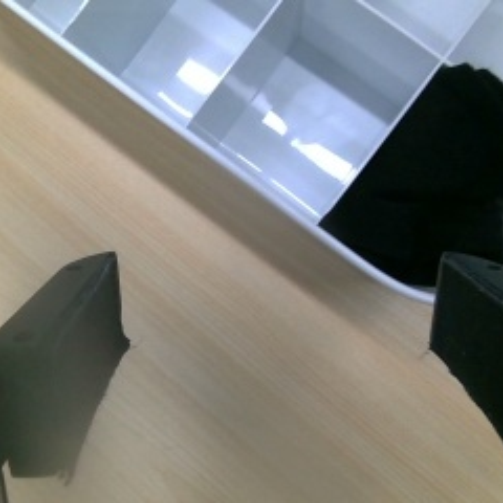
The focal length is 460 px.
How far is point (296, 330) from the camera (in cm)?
22.3
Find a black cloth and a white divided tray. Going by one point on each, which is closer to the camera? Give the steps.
Black cloth: pixel (468, 149), depth ≈ 17.0 cm
White divided tray: pixel (283, 80), depth ≈ 22.2 cm
Comparison: 17.0 < 22.2
Closer to the camera: black cloth
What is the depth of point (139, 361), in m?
0.23
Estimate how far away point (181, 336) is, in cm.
22.7
